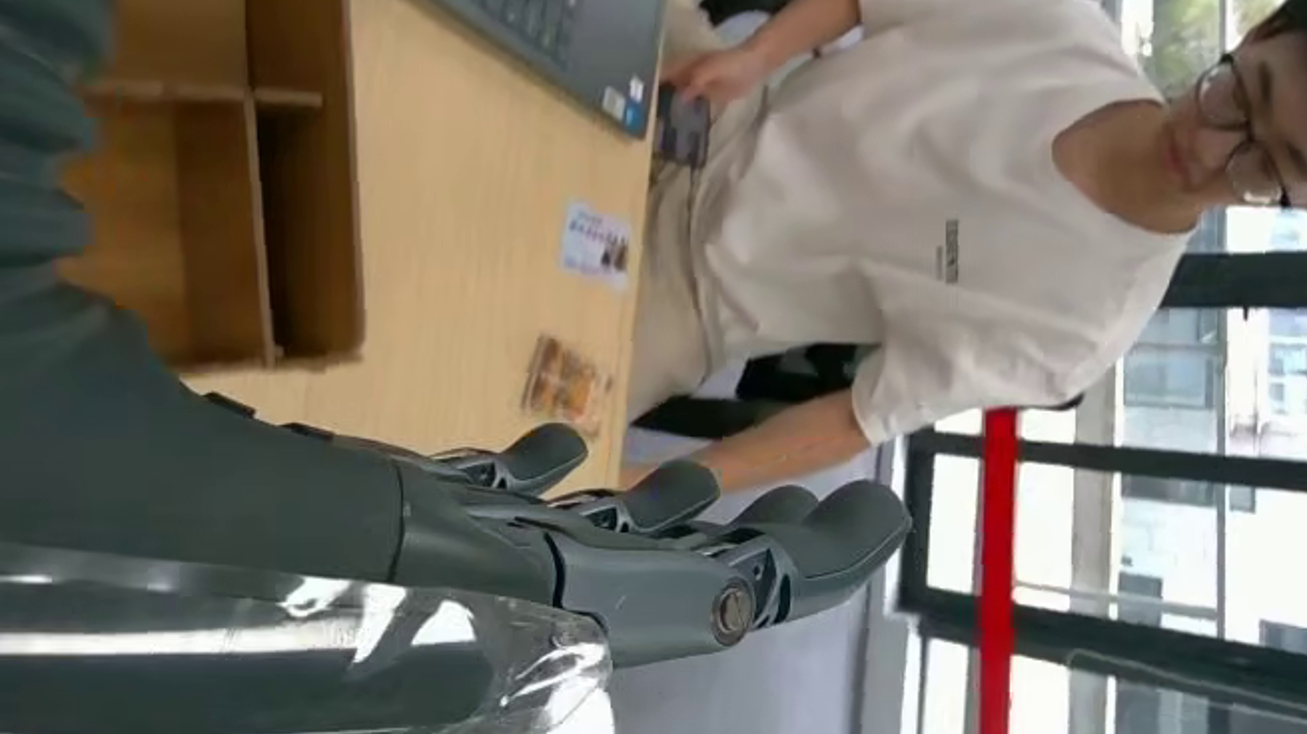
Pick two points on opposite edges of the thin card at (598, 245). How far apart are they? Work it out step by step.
Actual span ≈ 5.1 cm
Opposite edges: (587, 275), (610, 215)
Apparent span = √((610 - 587)² + (275 - 215)²) = 64 px
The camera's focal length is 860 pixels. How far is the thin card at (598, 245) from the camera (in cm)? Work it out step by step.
Depth = focal length × actual span / apparent span = 860 × 5.1 / 64 = 68.5 cm
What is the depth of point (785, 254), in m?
0.990
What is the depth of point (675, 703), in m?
2.266
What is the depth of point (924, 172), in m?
0.922
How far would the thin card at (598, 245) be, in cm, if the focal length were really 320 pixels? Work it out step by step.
Depth = focal length × actual span / apparent span = 320 × 5.1 / 64 = 25.5 cm
